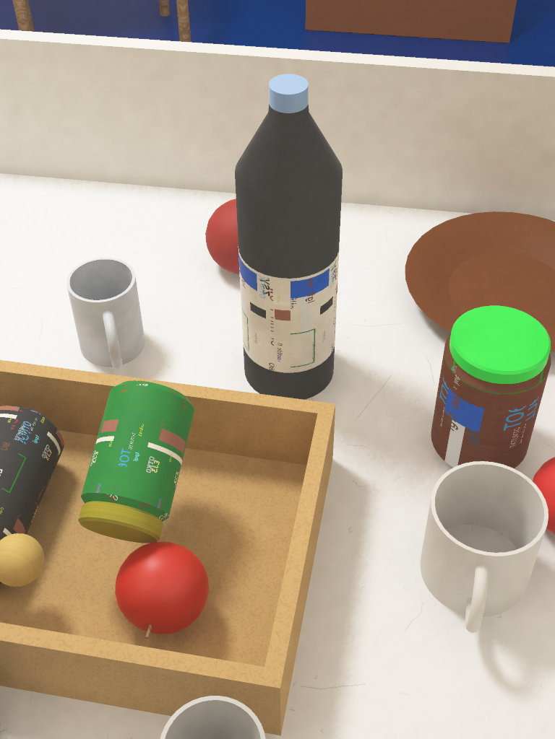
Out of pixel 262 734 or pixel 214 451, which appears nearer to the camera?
pixel 262 734

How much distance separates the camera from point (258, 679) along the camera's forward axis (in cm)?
66.5

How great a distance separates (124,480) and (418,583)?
0.836 ft

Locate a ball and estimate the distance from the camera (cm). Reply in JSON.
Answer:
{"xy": [20, 559], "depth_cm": 73.3}

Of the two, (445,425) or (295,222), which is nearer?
(295,222)

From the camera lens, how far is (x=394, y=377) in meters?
0.961

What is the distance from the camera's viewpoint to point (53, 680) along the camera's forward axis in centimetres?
71.9

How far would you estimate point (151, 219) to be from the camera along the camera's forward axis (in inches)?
44.84

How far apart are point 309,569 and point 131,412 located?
18.9 centimetres

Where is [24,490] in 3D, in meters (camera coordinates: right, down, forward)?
(-0.205, 0.098, 0.797)

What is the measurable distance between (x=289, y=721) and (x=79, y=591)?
20.0cm

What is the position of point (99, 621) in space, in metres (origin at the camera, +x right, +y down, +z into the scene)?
(-0.140, 0.199, 0.777)

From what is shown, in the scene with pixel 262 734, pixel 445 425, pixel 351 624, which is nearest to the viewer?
pixel 262 734

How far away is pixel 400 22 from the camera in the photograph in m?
2.657

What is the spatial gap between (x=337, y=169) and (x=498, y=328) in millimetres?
186

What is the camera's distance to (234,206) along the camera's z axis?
40.54 inches

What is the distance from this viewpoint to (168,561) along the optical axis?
0.733m

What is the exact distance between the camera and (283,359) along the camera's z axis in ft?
2.950
